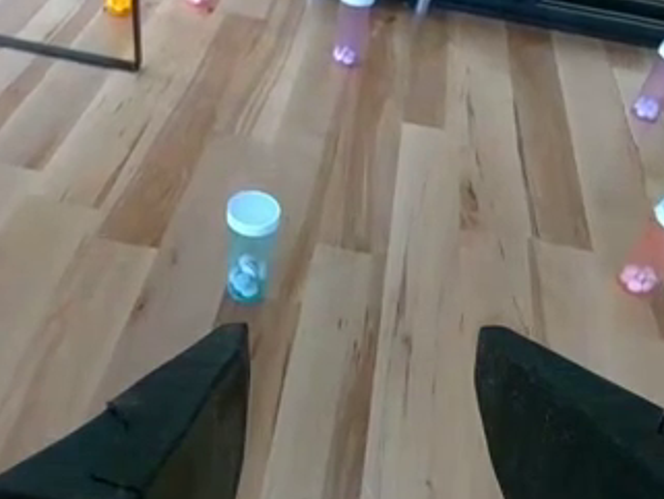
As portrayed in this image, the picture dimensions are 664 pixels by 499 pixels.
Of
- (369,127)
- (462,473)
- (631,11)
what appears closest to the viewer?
(462,473)

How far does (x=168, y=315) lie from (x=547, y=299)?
22.1cm

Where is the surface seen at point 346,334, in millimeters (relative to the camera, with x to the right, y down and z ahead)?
(8, 46, 364)

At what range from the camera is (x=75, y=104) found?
0.468m

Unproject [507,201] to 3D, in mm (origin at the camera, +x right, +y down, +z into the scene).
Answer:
(120, -33, 461)

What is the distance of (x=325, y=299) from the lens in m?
0.380

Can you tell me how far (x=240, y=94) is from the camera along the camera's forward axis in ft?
1.655

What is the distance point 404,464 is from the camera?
12.50 inches

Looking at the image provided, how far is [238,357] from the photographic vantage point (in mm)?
92

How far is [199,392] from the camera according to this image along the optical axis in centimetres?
7.8

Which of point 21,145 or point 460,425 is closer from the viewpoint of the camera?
point 460,425

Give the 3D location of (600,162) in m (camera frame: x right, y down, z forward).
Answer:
(0.203, -0.066, 0.509)

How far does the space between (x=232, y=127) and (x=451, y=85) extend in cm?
19.3

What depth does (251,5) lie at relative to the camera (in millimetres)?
602

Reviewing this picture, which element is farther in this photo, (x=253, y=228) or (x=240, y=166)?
(x=240, y=166)

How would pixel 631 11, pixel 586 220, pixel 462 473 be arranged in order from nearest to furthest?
pixel 462 473, pixel 586 220, pixel 631 11

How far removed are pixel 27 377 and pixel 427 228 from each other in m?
0.247

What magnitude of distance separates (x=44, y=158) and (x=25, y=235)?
6.9 centimetres

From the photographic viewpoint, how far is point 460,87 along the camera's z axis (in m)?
0.552

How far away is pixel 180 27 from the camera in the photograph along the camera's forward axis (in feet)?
1.835

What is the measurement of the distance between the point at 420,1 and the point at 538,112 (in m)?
0.172

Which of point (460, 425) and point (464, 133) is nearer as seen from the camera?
point (460, 425)

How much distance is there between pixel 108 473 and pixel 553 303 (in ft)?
1.227
